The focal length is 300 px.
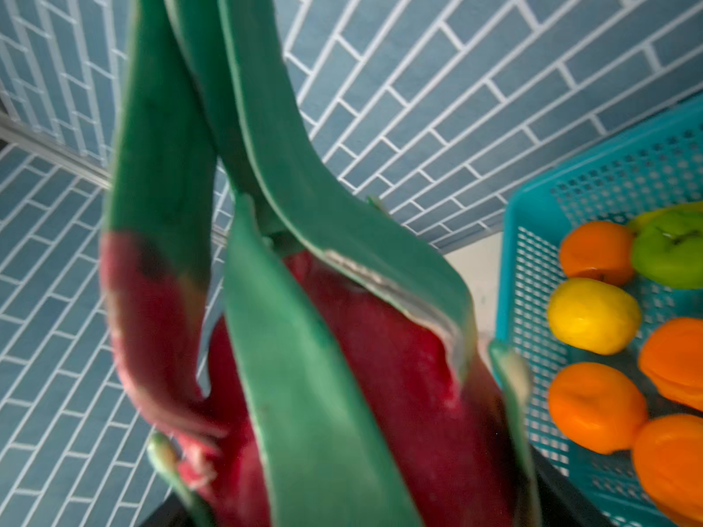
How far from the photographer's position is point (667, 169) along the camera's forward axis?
29.0 centimetres

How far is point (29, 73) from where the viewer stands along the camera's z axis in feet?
1.818

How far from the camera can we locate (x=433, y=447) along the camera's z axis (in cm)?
5.9

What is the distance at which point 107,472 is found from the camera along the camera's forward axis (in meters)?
0.615

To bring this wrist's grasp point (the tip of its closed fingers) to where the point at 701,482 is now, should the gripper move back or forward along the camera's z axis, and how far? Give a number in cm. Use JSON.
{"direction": "forward", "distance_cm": 9.9}

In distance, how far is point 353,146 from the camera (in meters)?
0.499

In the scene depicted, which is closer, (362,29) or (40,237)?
(362,29)

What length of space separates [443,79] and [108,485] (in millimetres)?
910

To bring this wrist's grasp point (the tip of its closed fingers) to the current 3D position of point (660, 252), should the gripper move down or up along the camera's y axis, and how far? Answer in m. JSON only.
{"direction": "up", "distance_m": 0.065}

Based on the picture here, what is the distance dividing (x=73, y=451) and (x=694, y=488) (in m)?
0.912

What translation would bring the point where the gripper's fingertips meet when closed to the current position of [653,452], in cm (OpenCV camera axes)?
(23.7, 8.6, 12.5)

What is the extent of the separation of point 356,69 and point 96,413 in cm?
78.6

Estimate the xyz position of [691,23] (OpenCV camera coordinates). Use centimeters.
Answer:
(32.1, -21.4, 27.3)

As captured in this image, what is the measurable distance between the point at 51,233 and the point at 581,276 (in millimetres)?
975

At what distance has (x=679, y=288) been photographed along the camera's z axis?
10.26 inches

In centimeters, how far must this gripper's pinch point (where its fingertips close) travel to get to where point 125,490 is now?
80.5

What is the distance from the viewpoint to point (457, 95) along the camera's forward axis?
0.387 metres

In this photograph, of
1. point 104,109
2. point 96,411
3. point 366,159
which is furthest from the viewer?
point 96,411

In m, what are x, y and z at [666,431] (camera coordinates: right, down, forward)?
(0.250, 0.125, 0.216)

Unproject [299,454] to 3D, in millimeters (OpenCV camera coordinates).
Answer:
(-10, 35, 57)

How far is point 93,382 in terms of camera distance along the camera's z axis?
0.643 meters

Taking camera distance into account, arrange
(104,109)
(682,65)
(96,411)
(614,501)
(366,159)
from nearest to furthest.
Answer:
(614,501) < (682,65) < (366,159) < (104,109) < (96,411)

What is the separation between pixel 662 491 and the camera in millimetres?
206

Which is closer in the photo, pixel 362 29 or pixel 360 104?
pixel 362 29

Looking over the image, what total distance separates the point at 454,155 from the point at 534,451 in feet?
1.496

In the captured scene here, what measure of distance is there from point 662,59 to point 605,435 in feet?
1.177
